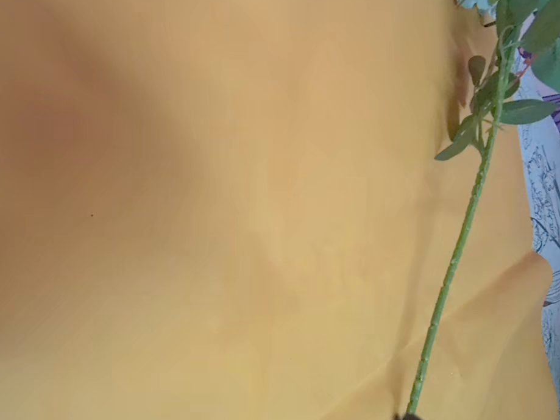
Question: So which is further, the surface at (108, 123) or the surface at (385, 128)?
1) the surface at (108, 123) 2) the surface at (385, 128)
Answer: 2

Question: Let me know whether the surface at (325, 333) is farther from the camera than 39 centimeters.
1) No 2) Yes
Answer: 1

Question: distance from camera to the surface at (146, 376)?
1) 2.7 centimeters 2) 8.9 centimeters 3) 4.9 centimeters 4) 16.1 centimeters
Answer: 4

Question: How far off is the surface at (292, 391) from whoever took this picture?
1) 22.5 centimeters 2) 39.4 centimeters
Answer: 1

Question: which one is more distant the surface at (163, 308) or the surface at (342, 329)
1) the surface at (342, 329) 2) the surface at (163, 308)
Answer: 1

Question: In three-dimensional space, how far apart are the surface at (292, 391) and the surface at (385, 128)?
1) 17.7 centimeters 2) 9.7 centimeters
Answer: 1

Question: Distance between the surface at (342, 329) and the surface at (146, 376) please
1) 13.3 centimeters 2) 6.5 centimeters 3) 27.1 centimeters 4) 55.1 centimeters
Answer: 1

